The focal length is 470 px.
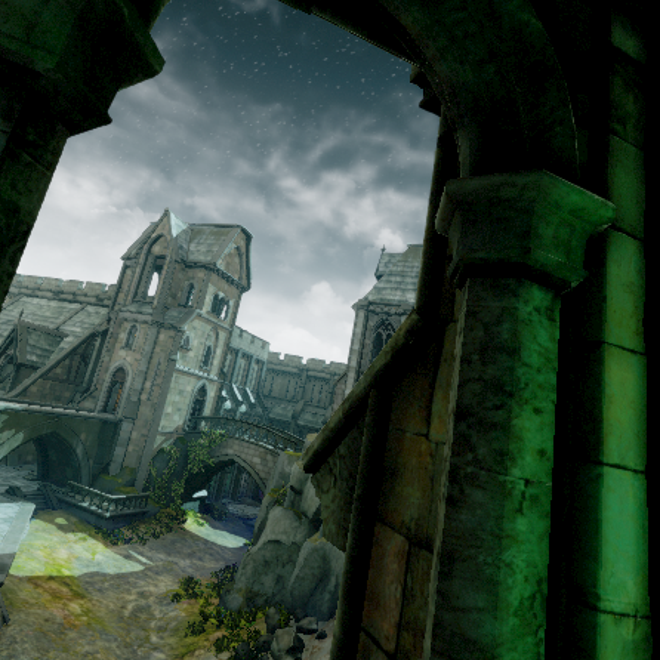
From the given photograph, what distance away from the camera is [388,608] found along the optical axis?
1.64m

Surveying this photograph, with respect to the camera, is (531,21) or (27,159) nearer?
(27,159)

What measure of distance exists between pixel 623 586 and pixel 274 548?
2365 centimetres

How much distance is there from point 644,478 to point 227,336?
4138 centimetres

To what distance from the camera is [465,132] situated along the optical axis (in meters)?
1.41

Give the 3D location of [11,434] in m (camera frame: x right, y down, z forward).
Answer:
(-17.80, 5.77, 25.25)

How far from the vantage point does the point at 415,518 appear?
64.2 inches

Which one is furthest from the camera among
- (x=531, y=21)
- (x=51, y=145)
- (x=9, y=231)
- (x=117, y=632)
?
(x=117, y=632)

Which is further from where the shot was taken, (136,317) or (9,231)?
(136,317)

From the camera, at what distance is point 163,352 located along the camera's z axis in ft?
115

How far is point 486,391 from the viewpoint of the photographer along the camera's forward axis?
125 cm

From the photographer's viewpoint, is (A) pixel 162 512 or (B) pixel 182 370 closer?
(A) pixel 162 512

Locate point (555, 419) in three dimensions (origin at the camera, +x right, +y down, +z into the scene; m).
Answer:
(0.59, 0.23, 1.38)

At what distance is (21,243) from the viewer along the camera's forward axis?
2.70ft

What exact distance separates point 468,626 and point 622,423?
629mm

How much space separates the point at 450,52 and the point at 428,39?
8 centimetres

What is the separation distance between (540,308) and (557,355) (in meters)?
0.13

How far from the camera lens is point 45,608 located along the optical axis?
17472 millimetres

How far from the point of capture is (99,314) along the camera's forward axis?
41379 mm

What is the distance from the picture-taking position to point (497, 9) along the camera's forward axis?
4.29ft

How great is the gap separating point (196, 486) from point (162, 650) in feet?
65.2

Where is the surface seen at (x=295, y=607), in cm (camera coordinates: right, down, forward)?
(-153, 1056, 1967)

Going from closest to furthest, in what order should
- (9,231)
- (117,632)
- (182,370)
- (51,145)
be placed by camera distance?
(9,231)
(51,145)
(117,632)
(182,370)
